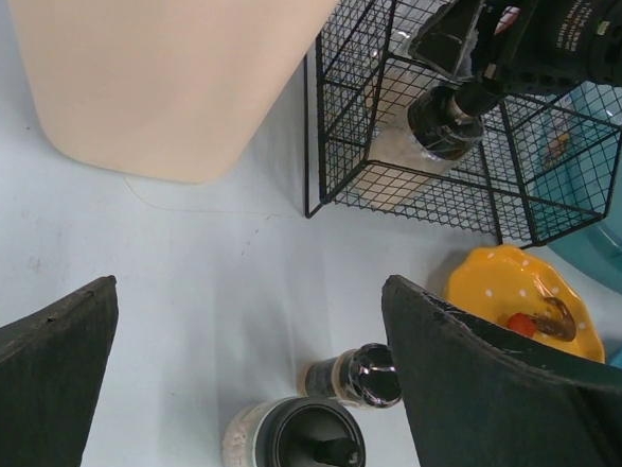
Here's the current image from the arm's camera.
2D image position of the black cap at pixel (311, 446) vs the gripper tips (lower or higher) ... lower
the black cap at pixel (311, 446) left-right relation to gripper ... right
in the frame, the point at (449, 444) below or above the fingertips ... below
